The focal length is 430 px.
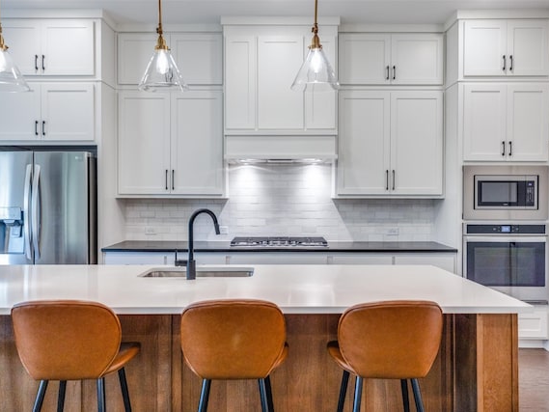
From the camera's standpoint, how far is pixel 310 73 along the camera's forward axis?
2273mm

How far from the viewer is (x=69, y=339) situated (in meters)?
1.59

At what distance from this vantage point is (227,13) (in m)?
3.78

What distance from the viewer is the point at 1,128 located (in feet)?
12.2

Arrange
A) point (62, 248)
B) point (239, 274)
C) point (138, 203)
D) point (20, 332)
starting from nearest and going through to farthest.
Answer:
point (20, 332) < point (239, 274) < point (62, 248) < point (138, 203)

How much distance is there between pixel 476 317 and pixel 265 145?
247 centimetres

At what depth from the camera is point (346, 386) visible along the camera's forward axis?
1853 millimetres

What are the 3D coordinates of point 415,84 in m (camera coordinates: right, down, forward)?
(1.30, -1.12, 3.97)

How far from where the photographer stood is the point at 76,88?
12.2 feet

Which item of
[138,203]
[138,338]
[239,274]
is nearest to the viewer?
[138,338]

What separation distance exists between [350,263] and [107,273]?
6.74ft

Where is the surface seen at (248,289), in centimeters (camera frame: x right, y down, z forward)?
(-12, 38, 196)

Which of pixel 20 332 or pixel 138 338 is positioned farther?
pixel 138 338

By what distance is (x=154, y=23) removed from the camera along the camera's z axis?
3984 mm

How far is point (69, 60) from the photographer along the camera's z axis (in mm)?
3719

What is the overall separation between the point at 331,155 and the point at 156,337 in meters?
2.36

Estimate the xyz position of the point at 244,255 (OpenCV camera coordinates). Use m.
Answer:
(-0.26, 0.42, 3.69)

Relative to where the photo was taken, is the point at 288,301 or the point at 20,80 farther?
the point at 20,80

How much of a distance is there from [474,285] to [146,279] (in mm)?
1666

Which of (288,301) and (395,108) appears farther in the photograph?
(395,108)

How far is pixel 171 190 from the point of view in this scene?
401cm

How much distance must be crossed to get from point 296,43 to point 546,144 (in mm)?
2344

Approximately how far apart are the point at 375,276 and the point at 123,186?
2626 millimetres
